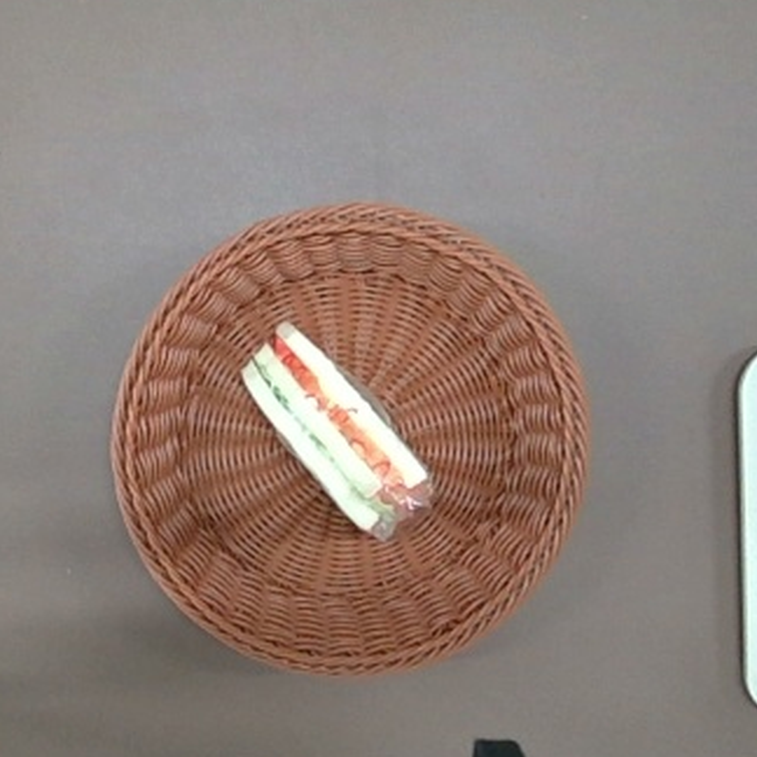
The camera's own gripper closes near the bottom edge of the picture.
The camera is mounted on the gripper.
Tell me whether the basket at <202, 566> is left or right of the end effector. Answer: left
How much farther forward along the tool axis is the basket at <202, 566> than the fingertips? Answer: 16.6 in
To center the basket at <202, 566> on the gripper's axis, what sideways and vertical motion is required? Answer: 1.4 in to the left, 3.4 in down
